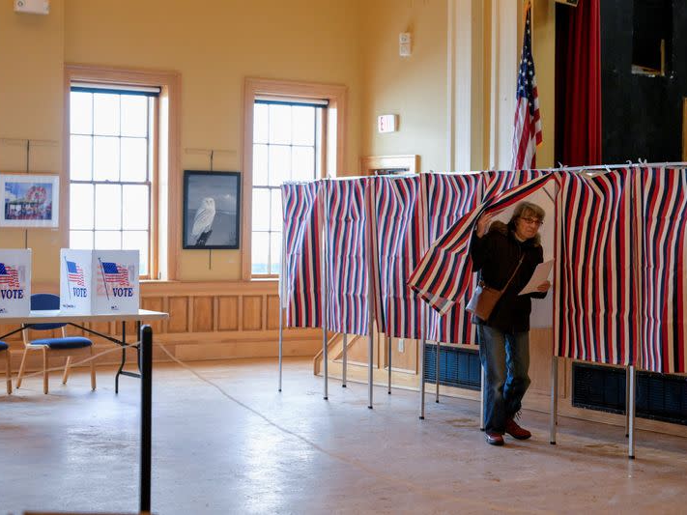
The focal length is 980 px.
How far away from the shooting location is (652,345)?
575 centimetres

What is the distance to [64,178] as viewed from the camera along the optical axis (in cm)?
966

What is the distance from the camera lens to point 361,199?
7.43 m

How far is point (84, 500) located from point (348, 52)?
293 inches

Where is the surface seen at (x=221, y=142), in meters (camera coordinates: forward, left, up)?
(10.47, 1.30, 1.23)

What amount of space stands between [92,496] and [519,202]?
10.0 ft

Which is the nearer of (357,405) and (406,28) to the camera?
(357,405)

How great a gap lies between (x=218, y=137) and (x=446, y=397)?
4.04m

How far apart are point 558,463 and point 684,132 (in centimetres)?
505

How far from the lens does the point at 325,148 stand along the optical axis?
1121 centimetres

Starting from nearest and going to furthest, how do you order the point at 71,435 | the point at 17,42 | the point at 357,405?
1. the point at 71,435
2. the point at 357,405
3. the point at 17,42

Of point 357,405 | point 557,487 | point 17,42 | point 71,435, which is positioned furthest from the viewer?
point 17,42

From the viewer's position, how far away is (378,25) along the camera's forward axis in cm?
1101

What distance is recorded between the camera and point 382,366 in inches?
339

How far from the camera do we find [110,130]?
33.1 feet

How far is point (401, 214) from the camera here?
718cm

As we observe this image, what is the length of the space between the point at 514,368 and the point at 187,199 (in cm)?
507

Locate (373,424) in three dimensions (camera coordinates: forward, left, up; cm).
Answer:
(684, -21, -116)

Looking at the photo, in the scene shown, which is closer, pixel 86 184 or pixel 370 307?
pixel 370 307

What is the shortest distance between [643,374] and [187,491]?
3338 millimetres

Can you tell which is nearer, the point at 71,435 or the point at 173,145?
the point at 71,435

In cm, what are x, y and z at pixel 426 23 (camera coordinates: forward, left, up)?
(1026, -87, 244)

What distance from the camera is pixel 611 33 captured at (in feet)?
30.5
